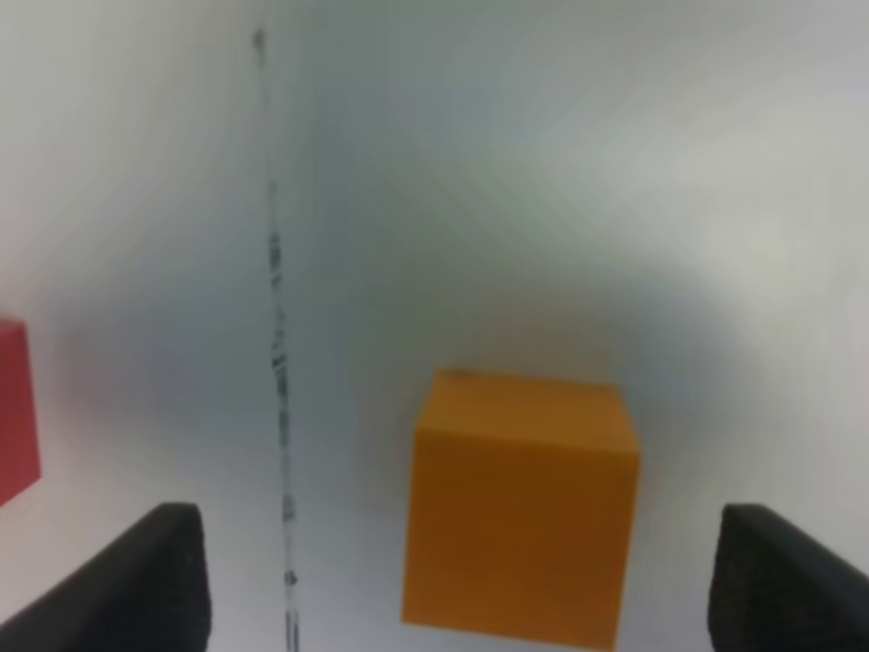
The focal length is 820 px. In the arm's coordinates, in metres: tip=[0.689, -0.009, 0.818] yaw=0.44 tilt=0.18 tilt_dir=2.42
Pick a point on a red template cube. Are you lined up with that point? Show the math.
Red template cube: pixel (12, 409)
Spot straight below the gripper: (469, 476)
Gap right in the image ≈ -0.104 m
Gap up in the image ≈ -0.002 m
Image right, in the arm's axes = (cos(yaw), sin(yaw)) = (cos(0.44), sin(0.44)) = (0.905, 0.426)
Image up, in the arm's axes = (-sin(yaw), cos(yaw)) = (-0.426, 0.905)
Move = gap right · image right + gap up · image up = -0.104 · (0.905, 0.426) + (-0.002) · (-0.426, 0.905) = (-0.093, -0.046) m
Goal = tip + move = (0.689, -0.009) + (-0.093, -0.046) = (0.596, -0.055) m
Distance to move = √((-0.093)² + (-0.046)²) = 0.104 m
Lined up (within 0.02 m)? 0.104 ≥ 0.02, so no
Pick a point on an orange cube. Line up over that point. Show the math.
Orange cube: pixel (523, 510)
Spot straight below the gripper: (469, 476)
Gap right in the image ≈ 0.009 m
Gap up in the image ≈ -0.006 m
Image right, in the arm's axes = (cos(yaw), sin(yaw)) = (cos(0.44), sin(0.44)) = (0.905, 0.426)
Image up, in the arm's axes = (-sin(yaw), cos(yaw)) = (-0.426, 0.905)
Move = gap right · image right + gap up · image up = 0.009 · (0.905, 0.426) + (-0.006) · (-0.426, 0.905) = (0.011, -0.002) m
Goal = tip + move = (0.689, -0.009) + (0.011, -0.002) = (0.700, -0.011) m
Distance to move = √(0.011² + (-0.002)²) = 0.011 m
Already lined up (within 0.02 m)? 0.011 < 0.02, so yes
